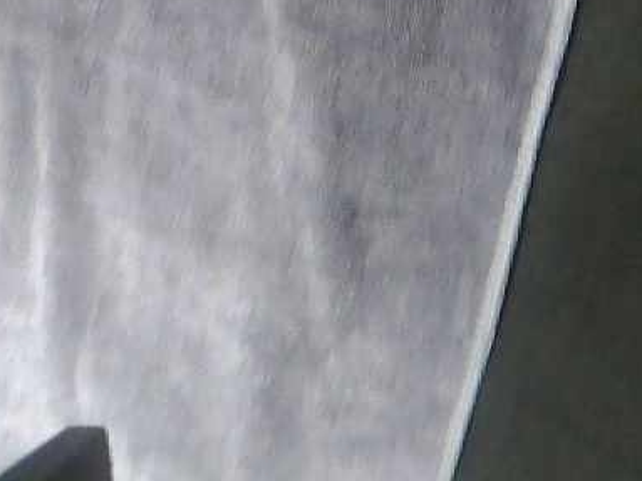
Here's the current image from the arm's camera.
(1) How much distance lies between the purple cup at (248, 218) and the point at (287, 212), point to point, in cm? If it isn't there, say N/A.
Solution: N/A
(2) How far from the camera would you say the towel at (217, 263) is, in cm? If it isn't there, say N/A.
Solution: About 29.6 cm.
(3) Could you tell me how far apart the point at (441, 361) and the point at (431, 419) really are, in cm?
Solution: About 2.1 cm.
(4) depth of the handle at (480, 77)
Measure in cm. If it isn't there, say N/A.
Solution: N/A
